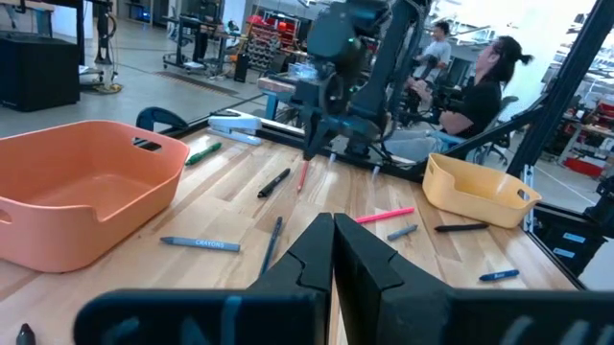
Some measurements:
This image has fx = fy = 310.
If you measured straight from the surface at (185, 321) to the surface at (593, 252) with a ruler, what would you get? Round it. Answer in a sentence.
A straight line from the surface at (185, 321) to the surface at (593, 252) would be 98 cm long.
Find the distance between the surface at (102, 20) and the camera. Round it. Answer in a sentence.
The surface at (102, 20) lies at roughly 360 cm from the camera.
Which is the closer of the two, the surface at (282, 31) or the surface at (540, 125)? Answer in a sentence.
Weighing the surface at (282, 31) against the surface at (540, 125) for camera distance, the nearer is the surface at (540, 125).
